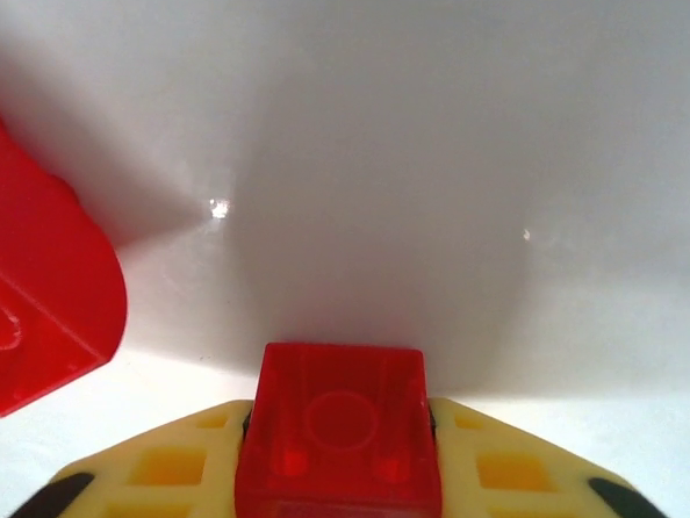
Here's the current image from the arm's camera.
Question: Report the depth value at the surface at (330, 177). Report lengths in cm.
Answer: 7.4 centimeters from the camera.

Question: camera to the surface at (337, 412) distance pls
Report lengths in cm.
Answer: The depth is 7.6 centimeters.

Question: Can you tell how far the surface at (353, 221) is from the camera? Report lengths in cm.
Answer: 7.9 centimeters from the camera.

